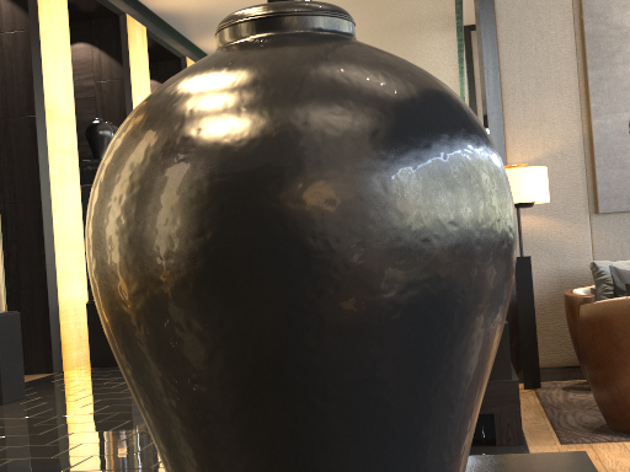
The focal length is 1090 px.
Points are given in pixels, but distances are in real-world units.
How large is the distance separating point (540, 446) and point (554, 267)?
2478 millimetres

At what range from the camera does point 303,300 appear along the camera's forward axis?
0.65 m

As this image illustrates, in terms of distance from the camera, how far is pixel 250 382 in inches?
26.3

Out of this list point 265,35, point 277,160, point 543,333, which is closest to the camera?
point 277,160

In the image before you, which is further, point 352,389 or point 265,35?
point 265,35

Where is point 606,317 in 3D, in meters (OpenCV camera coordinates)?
(1.23, 0.35, 4.64)

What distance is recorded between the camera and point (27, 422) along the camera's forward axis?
661 cm

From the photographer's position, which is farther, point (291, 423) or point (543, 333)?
point (543, 333)

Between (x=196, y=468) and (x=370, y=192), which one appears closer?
(x=370, y=192)

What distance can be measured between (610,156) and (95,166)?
6925mm

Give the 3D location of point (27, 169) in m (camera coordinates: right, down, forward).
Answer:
(-2.79, -0.65, 10.49)

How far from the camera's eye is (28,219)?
1048cm

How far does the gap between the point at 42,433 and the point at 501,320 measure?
223 inches

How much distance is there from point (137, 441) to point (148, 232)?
4965 millimetres

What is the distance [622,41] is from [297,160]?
6561 millimetres

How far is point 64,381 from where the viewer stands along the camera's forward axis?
9319 millimetres

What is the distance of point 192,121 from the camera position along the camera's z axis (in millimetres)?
684

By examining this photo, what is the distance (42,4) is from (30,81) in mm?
839

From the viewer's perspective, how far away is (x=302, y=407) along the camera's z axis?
67cm

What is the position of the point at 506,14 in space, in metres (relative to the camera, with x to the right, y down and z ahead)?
(1.21, -1.41, 6.96)

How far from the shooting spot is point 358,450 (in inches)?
26.9

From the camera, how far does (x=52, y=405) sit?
24.6ft

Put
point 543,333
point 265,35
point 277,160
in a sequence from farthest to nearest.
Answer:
1. point 543,333
2. point 265,35
3. point 277,160
